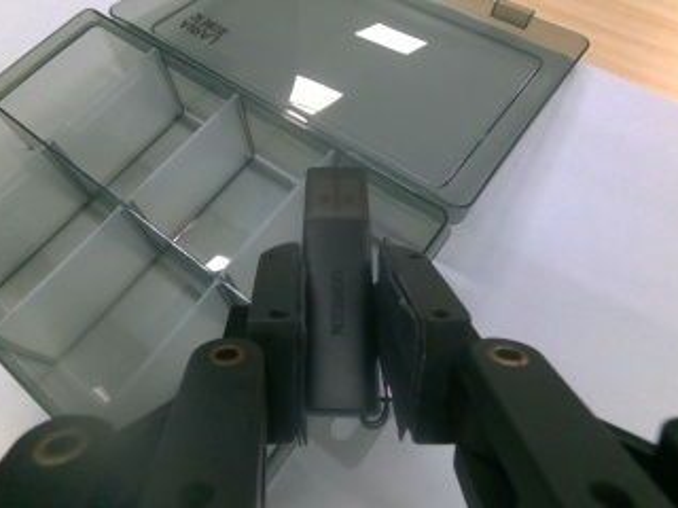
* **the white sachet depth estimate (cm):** not in the image
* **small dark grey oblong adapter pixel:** (337, 280)
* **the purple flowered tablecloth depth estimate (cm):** no purple flowered tablecloth in this image
